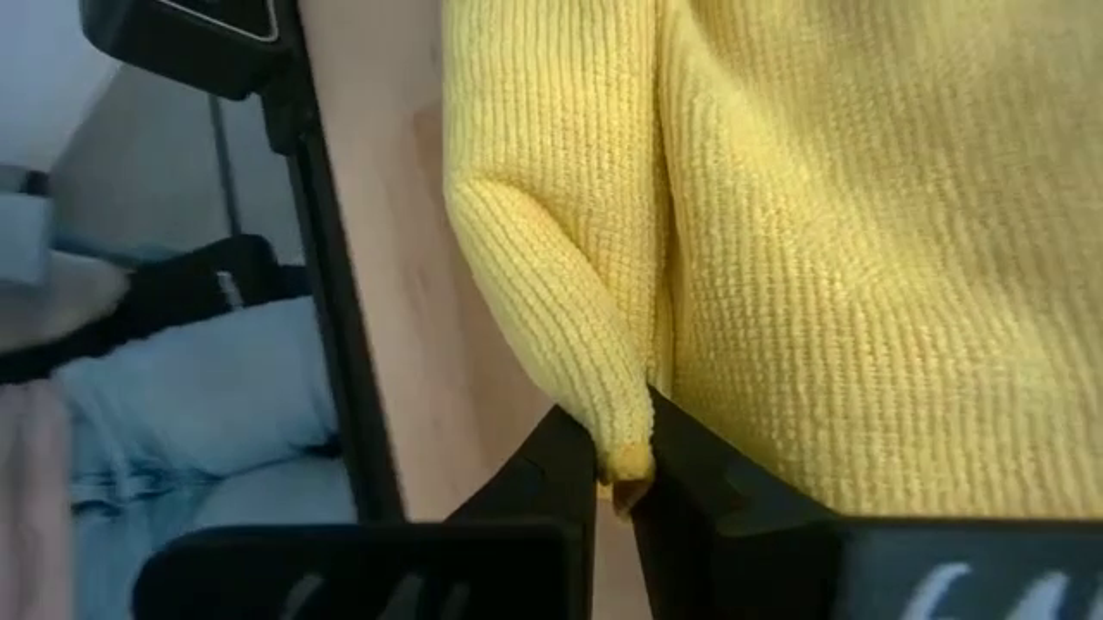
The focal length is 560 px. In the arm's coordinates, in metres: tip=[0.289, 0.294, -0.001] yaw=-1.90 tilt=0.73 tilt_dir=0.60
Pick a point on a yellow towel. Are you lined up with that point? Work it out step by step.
Yellow towel: at (776, 183)
Where the gripper would land if it went straight down: (629, 403)
Error right in the picture ≈ 0.028 m
Error up in the picture ≈ 0.044 m
Picture right, in the arm's axes = (cos(yaw), sin(yaw)) = (cos(-1.90), sin(-1.90)) = (-0.323, -0.946)
Picture up, in the arm's axes = (-sin(yaw), cos(yaw)) = (0.946, -0.323)
Move = error right × picture right + error up × picture up = 0.028 × (-0.323, -0.946) + 0.044 × (0.946, -0.323) = (0.033, -0.041) m
New position = tip + move = (0.289, 0.294) + (0.033, -0.041) = (0.322, 0.253) m
Length of the move = √(0.033² + (-0.041)²) = 0.053 m
Lined up (within 0.02 m)? 0.053 ≥ 0.02, so no
